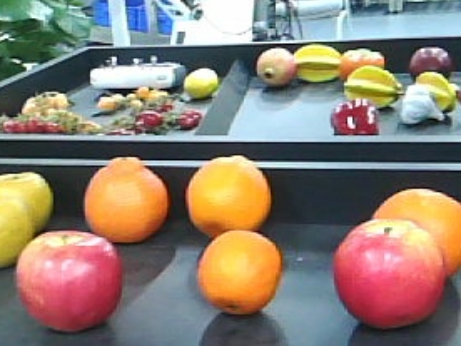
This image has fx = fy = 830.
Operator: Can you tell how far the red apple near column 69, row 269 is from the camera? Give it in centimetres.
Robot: Roughly 71.1 cm from the viewpoint.
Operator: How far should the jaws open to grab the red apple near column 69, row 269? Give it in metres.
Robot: It measures about 0.089 m.
